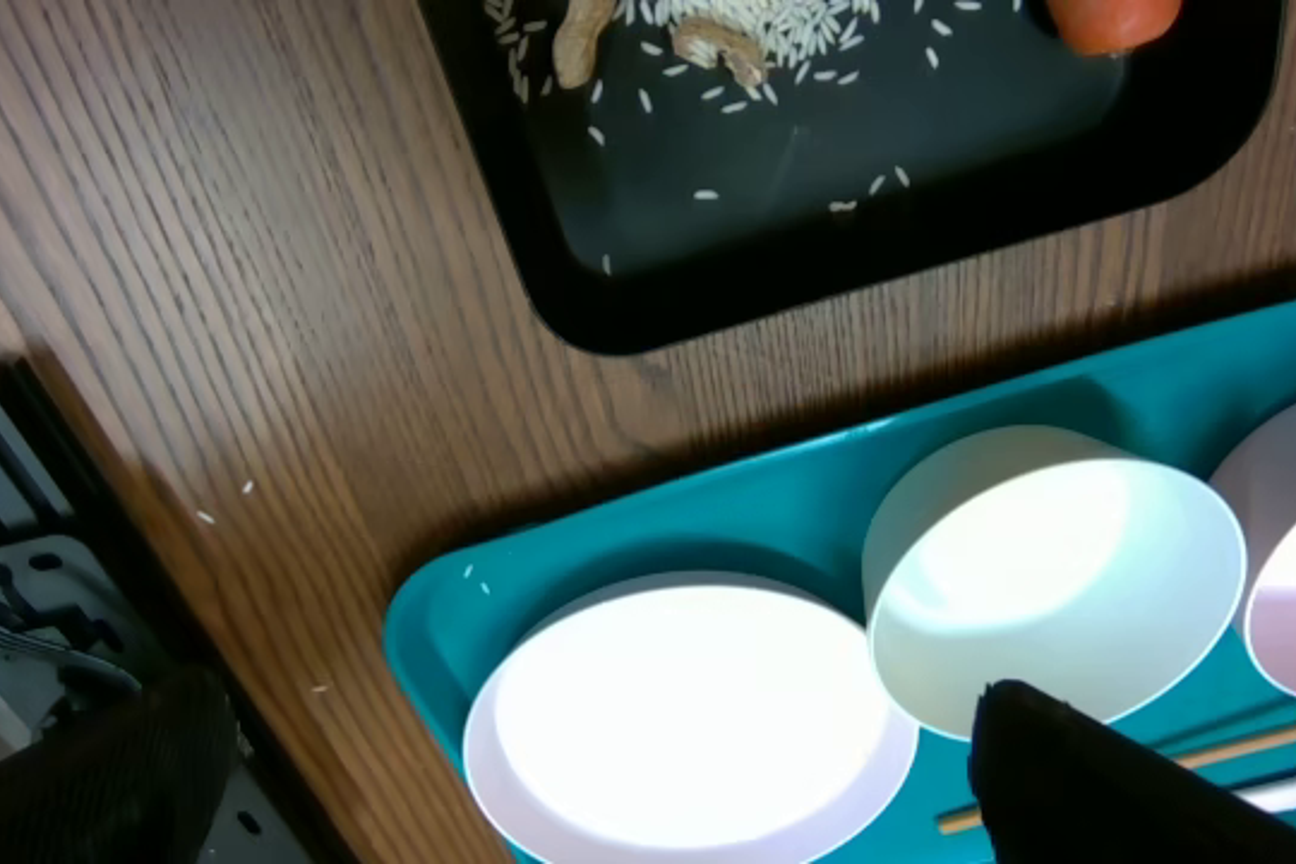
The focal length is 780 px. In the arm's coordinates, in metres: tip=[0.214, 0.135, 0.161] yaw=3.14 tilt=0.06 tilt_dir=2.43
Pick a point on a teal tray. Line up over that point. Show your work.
Teal tray: pixel (764, 517)
Spot straight below the gripper: (581, 308)
Error right in the picture ≈ 0.068 m
Error up in the picture ≈ -0.088 m
Picture right, in the arm's axes = (cos(yaw), sin(yaw)) = (cos(3.14), sin(3.14)) = (-1.000, 0.002)
Picture up, in the arm's axes = (-sin(yaw), cos(yaw)) = (-0.002, -1.000)
Move = error right × picture right + error up × picture up = 0.068 × (-1.000, 0.002) + (-0.088) × (-0.002, -1.000) = (-0.068, 0.088) m
New position = tip + move = (0.214, 0.135) + (-0.068, 0.088) = (0.146, 0.223) m
Length of the move = √((-0.068)² + 0.088²) = 0.111 m
Lined up before moving (within 0.02 m)? 0.111 ≥ 0.02, so no
